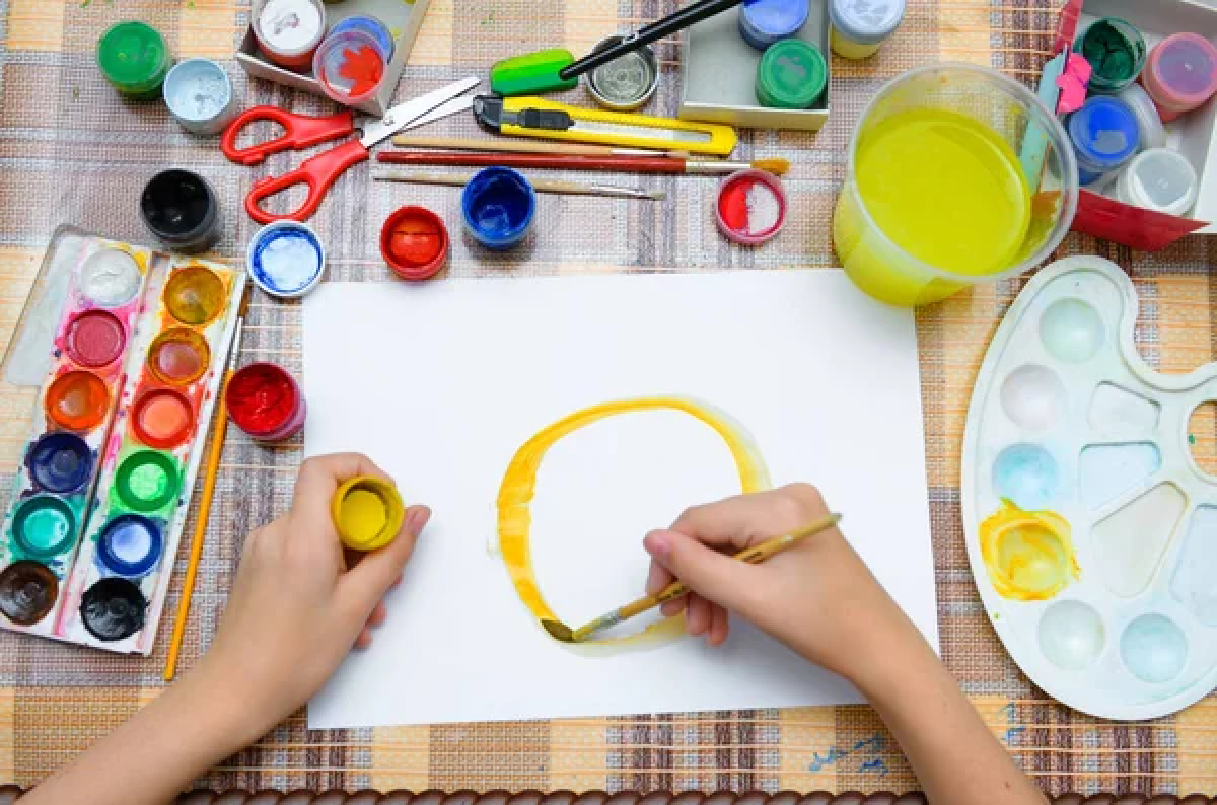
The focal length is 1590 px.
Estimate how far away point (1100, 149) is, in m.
0.733
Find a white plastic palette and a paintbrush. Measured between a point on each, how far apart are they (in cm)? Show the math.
White plastic palette: at (1104, 493), depth: about 73.4 cm
Paintbrush: at (587, 163), depth: about 74.2 cm
Offset across the image: about 28.4 cm
Depth offset = 74.2 - 73.4 = 0.8 cm
Distance = sqrt(offset across the image^2 + depth offset^2) = sqrt(28.4^2 + 0.8^2) = 28.4 cm
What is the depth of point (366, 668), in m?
0.709
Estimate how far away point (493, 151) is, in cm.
74.5
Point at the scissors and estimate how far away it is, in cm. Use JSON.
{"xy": [325, 132], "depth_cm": 74.2}
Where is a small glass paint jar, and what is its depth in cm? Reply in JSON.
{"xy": [1102, 136], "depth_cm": 73.4}
